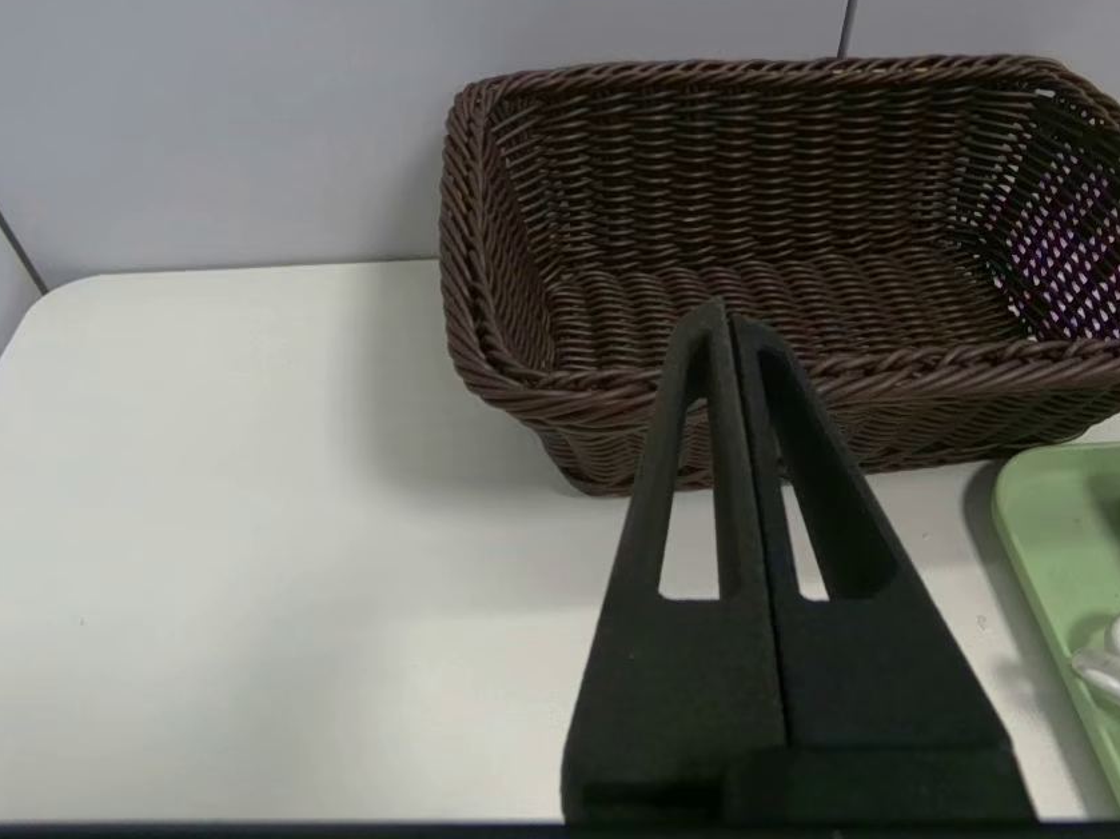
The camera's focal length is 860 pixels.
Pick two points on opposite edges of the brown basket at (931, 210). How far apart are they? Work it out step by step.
Actual size ≈ 19.0 cm
Opposite edges: (846, 60), (879, 470)
Apparent size = √((879 − 846)² + (470 − 60)²) = 411 px
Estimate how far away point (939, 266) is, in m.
0.450
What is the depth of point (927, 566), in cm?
33.7
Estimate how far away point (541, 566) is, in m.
0.332
